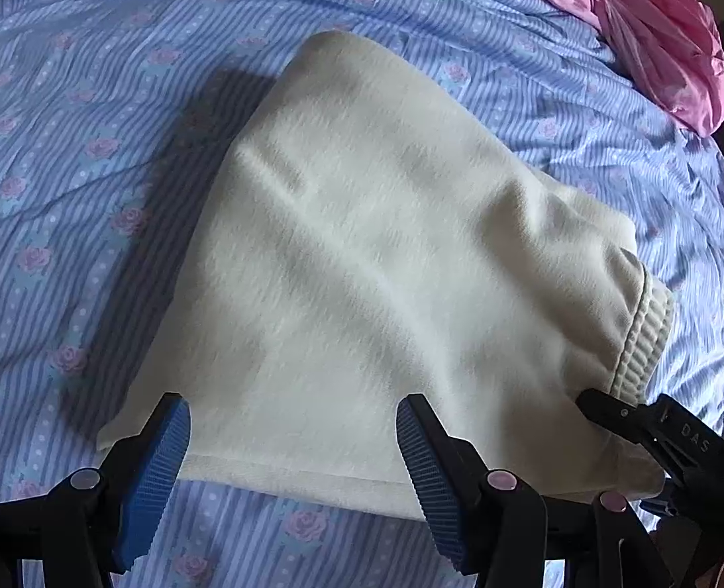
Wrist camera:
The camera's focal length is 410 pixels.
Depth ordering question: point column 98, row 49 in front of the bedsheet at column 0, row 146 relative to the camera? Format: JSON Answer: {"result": false}
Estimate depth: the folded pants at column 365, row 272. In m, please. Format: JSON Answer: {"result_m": 0.18}
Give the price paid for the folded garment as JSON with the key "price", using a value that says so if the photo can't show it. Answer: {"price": "can't tell from the photo"}
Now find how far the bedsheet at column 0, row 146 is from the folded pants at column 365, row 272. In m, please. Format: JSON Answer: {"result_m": 0.27}
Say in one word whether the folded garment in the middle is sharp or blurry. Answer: Sharp
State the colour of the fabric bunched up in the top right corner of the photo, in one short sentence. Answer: The fabric in the top right corner is pink.
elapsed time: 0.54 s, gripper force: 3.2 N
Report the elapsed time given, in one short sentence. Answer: The elapsed time is 0.54 s.
